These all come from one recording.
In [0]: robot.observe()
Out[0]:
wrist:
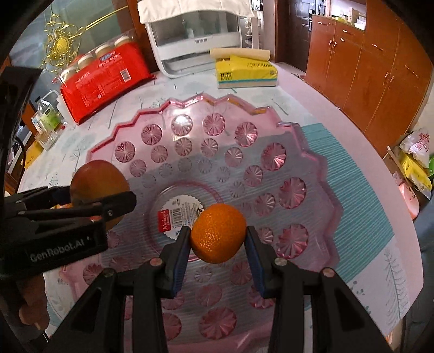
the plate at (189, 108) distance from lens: 0.194 metres
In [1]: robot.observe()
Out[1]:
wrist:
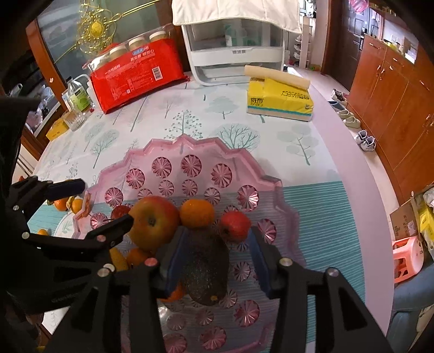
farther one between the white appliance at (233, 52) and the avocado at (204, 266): the white appliance
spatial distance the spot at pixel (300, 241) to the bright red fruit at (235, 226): 0.098 metres
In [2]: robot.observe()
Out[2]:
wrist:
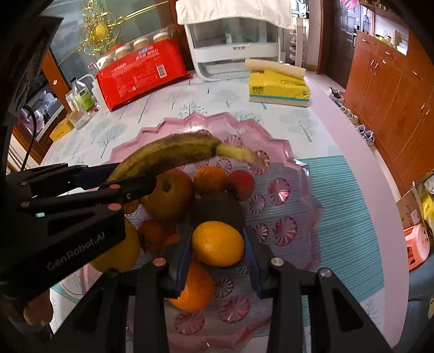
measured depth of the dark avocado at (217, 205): 0.153 metres
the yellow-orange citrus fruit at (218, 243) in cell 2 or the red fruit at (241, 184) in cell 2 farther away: the red fruit
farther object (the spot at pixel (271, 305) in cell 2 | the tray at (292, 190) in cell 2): the tray at (292, 190) in cell 2
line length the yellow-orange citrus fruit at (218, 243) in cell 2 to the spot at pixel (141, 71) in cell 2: 0.533 metres
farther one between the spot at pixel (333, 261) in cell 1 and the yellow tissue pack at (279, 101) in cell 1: the yellow tissue pack at (279, 101) in cell 1
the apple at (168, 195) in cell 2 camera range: 0.170 metres
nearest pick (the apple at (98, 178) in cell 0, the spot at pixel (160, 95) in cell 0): the apple at (98, 178) in cell 0
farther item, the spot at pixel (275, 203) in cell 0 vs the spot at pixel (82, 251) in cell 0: the spot at pixel (275, 203) in cell 0
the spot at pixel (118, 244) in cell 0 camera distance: 0.150 metres
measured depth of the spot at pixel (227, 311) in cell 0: 0.096 metres
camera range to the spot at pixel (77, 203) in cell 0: 0.082 metres
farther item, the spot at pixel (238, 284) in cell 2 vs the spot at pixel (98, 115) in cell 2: the spot at pixel (98, 115) in cell 2
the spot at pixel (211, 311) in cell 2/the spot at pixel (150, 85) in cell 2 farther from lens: the spot at pixel (150, 85) in cell 2
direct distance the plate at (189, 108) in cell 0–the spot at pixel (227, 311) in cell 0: 0.219 metres
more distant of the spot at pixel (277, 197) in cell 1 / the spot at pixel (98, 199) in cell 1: the spot at pixel (98, 199) in cell 1
